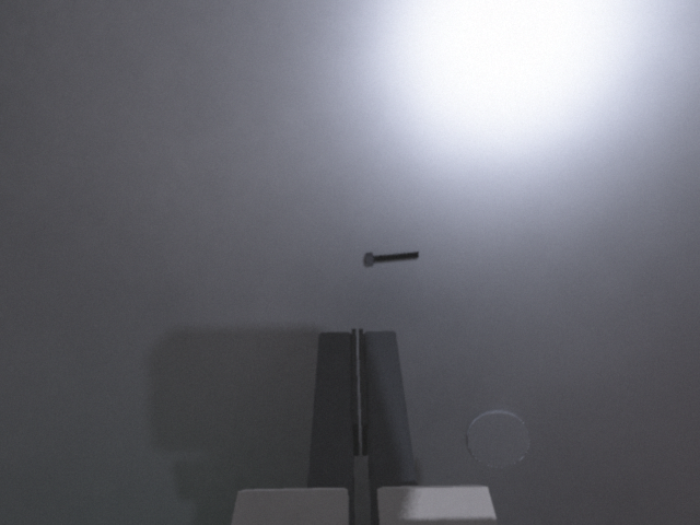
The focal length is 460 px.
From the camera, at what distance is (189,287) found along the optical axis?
0.637 feet

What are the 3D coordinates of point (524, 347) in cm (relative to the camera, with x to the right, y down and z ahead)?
(7.0, 3.4, 18.4)

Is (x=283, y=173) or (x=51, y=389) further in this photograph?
(x=51, y=389)

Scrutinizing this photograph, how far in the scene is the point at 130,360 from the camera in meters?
0.203

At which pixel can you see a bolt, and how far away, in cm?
(373,258), 18.0 cm

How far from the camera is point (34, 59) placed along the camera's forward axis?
18.4 centimetres

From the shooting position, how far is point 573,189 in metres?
0.172

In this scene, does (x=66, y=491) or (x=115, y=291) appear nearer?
(x=115, y=291)

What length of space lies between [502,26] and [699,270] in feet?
0.380

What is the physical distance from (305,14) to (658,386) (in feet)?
0.646

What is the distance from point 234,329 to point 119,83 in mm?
108

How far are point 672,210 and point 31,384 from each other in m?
0.277

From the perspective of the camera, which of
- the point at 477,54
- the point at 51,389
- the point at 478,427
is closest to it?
the point at 477,54

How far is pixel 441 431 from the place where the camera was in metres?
0.194

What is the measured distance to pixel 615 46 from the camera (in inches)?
6.37

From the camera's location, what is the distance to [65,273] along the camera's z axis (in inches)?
7.84

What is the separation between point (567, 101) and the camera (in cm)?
16.7

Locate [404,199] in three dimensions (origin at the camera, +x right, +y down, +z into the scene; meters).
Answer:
(0.021, -0.024, 0.179)
